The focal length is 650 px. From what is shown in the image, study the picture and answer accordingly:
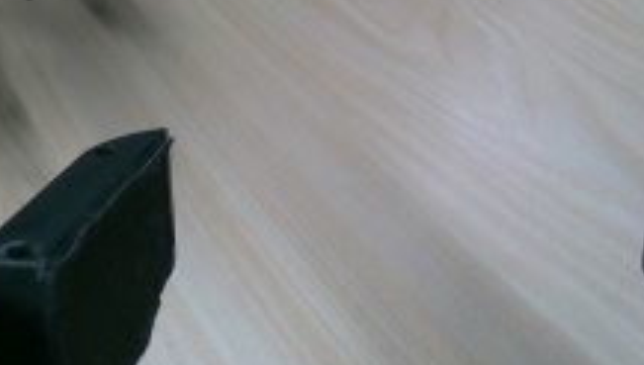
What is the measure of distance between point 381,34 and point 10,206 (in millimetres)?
170

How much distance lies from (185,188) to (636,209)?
160mm

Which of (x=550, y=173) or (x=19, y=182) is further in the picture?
(x=19, y=182)

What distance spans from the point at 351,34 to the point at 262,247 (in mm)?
97

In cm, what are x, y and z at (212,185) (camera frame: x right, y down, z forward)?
(-4.2, 0.1, 24.9)

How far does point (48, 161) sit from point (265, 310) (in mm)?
127

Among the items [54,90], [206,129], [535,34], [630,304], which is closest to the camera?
[630,304]

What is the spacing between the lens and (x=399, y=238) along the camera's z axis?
215mm

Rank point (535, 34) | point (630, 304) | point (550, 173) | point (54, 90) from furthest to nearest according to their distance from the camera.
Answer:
point (54, 90) → point (535, 34) → point (550, 173) → point (630, 304)

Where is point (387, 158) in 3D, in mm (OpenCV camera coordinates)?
(24, -9, 231)

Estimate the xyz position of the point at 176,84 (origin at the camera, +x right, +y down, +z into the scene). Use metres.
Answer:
(-0.063, -0.043, 0.280)

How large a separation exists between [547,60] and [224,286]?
0.141 m

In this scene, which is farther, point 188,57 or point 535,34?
point 188,57

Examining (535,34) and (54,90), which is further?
(54,90)

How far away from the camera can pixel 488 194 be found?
21.3 centimetres

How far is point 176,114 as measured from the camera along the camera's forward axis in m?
0.271

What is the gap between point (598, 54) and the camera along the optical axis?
225 millimetres

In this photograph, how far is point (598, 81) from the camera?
0.721 feet

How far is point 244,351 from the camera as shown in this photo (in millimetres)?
214

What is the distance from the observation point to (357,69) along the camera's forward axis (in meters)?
0.254

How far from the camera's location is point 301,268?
22.1 cm

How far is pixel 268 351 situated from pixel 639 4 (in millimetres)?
181

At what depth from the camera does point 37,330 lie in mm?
66
